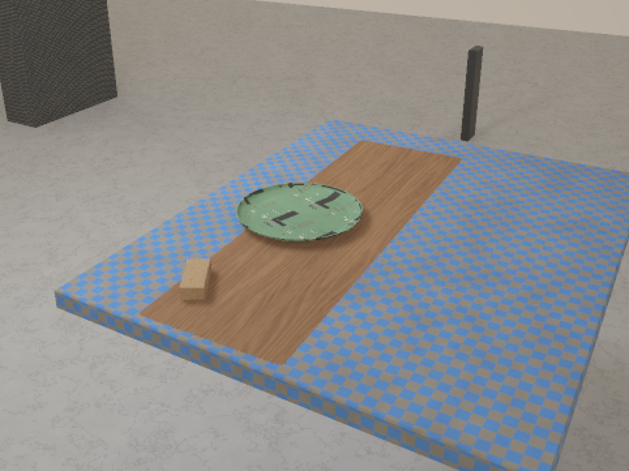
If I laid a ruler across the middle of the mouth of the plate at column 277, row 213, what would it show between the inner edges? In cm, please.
19.4

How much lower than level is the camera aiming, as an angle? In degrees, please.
29

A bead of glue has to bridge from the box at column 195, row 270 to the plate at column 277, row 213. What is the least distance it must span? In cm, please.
9.8

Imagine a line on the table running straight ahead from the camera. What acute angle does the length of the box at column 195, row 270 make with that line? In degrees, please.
1

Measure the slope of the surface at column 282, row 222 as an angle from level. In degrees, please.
0

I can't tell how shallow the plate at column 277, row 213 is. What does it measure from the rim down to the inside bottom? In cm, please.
1.1

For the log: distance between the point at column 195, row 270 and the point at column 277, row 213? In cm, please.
22.0

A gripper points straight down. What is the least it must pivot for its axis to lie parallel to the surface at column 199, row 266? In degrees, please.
90

